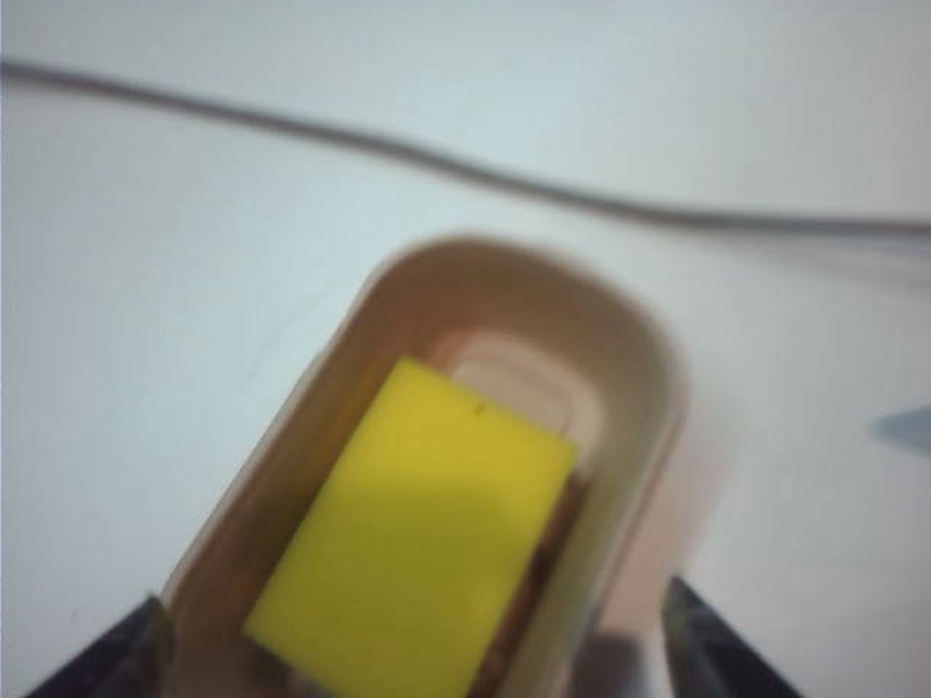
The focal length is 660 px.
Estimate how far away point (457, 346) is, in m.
0.262
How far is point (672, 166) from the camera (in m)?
0.297
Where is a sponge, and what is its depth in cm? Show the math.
Position in the image: (389, 589)
Edges: (317, 497), (509, 597)
Span in the image = sqrt((509 - 317)^2 + (597 - 497)^2) = 216 px
Real span ≈ 6.9 cm
Distance = focal length * real span / span in the image = 660 * 6.9 / 216 = 21.1 cm
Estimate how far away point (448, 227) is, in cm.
28.8
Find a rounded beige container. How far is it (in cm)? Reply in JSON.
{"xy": [515, 323], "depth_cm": 25.9}
